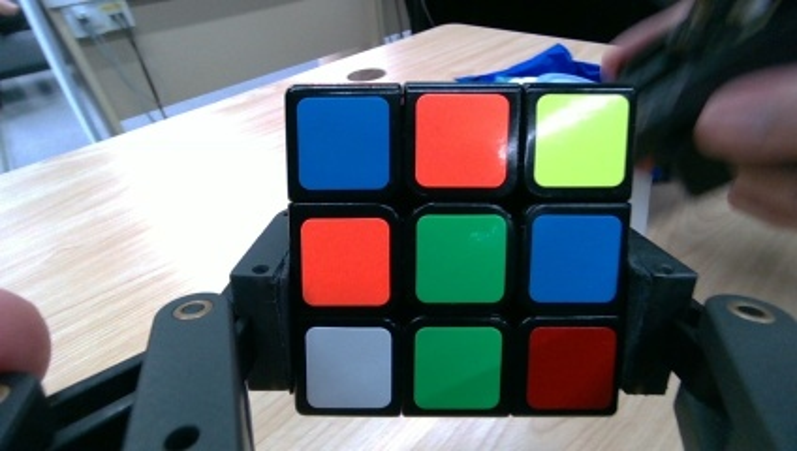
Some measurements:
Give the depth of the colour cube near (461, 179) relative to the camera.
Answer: 0.074 metres or so.
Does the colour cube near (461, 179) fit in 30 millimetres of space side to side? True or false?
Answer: false
